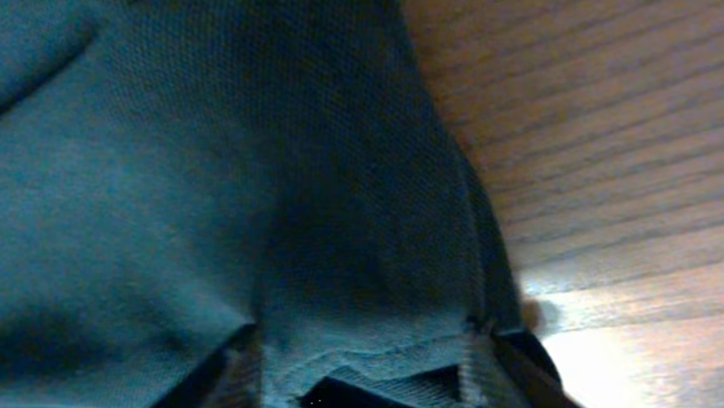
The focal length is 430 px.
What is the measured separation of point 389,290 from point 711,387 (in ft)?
0.290

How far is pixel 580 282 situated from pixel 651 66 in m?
0.050

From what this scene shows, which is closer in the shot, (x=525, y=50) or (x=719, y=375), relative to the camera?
(x=525, y=50)

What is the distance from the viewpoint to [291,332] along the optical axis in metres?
0.099

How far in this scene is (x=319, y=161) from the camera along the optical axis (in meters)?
0.087

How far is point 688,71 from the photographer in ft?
0.268

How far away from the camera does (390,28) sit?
8.0 centimetres

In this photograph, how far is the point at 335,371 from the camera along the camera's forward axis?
0.106 meters

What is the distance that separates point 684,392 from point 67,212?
6.42 inches

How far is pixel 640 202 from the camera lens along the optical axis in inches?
3.67

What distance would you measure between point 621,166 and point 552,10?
0.036 m

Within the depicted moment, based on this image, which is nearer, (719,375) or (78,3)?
(78,3)

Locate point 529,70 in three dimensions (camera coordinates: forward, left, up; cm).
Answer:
(8.6, -3.3, 2.7)

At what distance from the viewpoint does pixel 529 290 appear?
10.6 cm

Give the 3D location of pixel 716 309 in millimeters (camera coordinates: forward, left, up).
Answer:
(101, -83, -25)

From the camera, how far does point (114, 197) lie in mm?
102

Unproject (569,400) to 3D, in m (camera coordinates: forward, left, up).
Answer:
(0.062, -0.030, -0.028)

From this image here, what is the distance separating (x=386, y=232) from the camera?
0.090m

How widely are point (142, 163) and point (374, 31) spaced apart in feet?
0.191

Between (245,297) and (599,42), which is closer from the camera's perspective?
(599,42)

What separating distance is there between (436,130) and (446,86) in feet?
0.038
